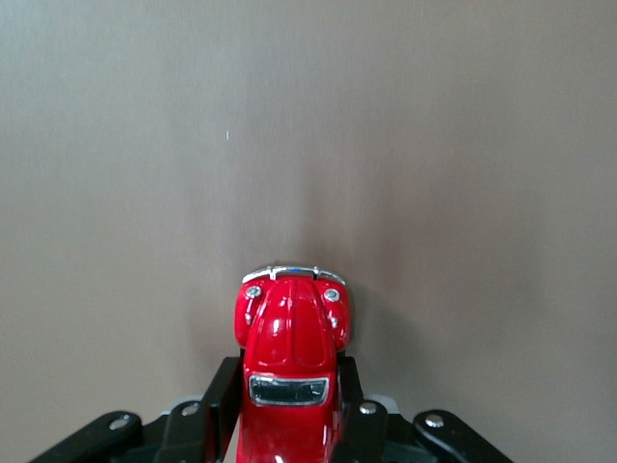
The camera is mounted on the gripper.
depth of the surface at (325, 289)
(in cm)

About 15.0 cm

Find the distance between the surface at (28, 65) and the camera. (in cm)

About 16.1 cm

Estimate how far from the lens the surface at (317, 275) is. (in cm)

About 16.6 cm

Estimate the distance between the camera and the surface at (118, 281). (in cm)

About 17.8 cm

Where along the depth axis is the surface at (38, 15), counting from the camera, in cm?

About 15.8 cm

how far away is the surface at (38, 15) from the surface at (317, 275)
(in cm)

About 16.3 cm

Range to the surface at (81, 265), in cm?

About 17.7 cm

